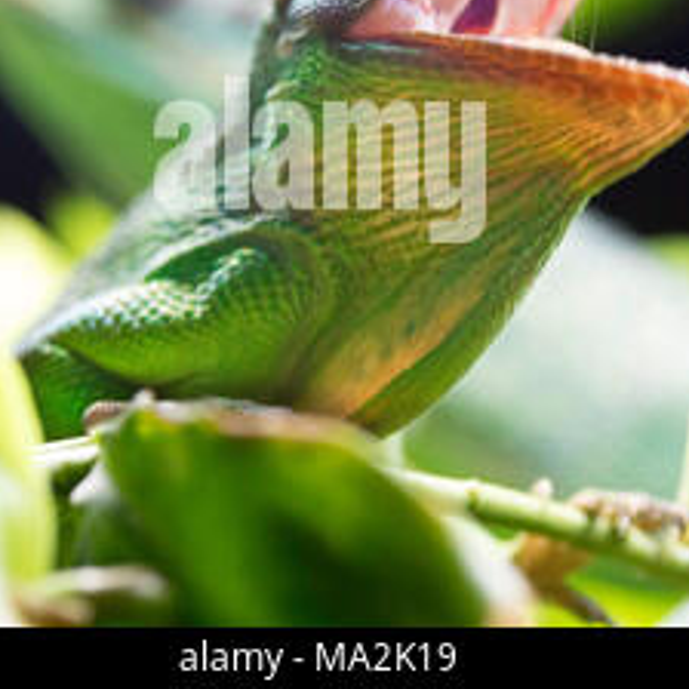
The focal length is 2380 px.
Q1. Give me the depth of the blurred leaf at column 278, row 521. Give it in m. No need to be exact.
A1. 0.18

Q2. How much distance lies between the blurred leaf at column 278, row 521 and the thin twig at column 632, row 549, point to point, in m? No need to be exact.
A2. 0.04

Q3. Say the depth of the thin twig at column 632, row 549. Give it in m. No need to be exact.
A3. 0.20

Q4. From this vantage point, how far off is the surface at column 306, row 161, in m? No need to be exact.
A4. 0.24

